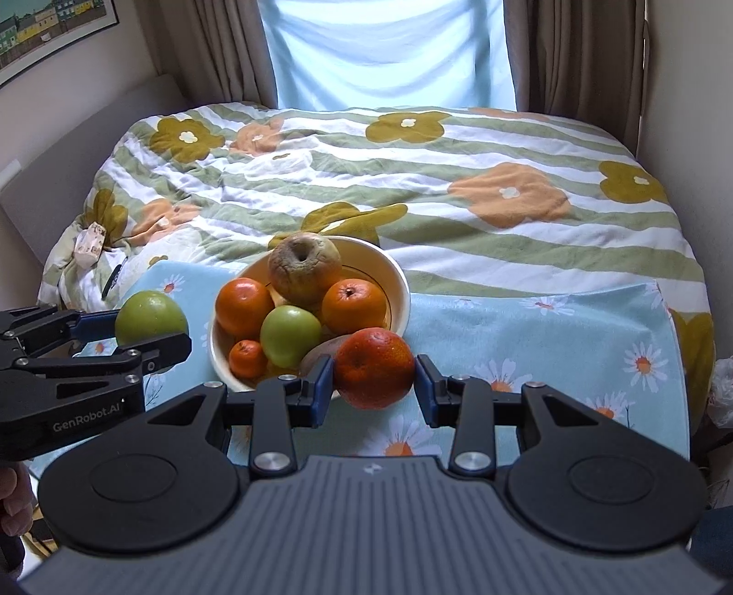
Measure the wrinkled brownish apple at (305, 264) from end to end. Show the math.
True size: about 7.0 cm
Endpoints: (280, 294), (328, 239)
Size in pixels = sqrt((328 - 280)^2 + (294 - 239)^2) = 73 px
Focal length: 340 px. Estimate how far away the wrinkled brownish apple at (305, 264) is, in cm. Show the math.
Depth = focal length * true size / size in pixels = 340 * 7.0 / 73 = 32.6 cm
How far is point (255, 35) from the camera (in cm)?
120.2
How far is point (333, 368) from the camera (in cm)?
12.9
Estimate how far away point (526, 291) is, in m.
0.536
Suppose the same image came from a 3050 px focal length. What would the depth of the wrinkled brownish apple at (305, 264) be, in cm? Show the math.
Depth = focal length * true size / size in pixels = 3050 * 7.0 / 73 = 292.5 cm
